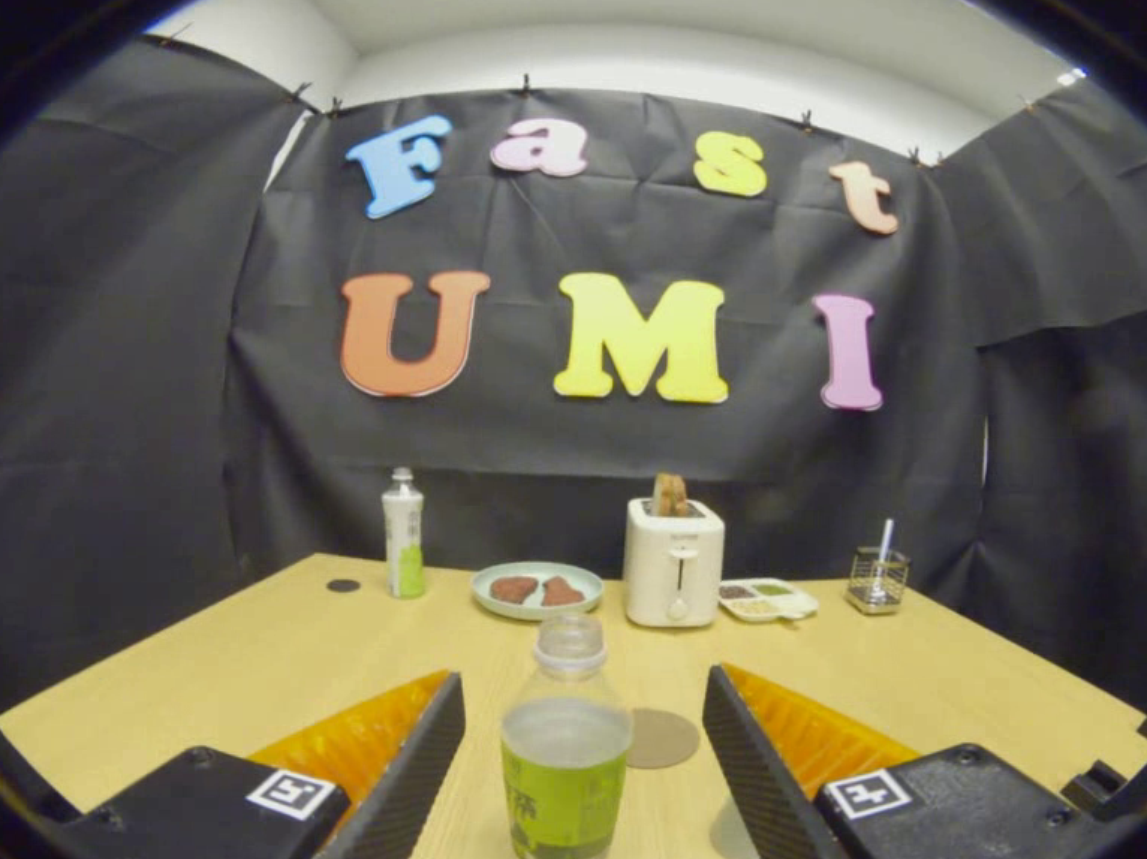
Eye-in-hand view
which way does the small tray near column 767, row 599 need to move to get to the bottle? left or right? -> left
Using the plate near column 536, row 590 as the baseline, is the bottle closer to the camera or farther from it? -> closer
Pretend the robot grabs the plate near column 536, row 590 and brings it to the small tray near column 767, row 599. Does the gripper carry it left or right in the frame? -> right
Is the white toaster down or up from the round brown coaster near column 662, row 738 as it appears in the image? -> up
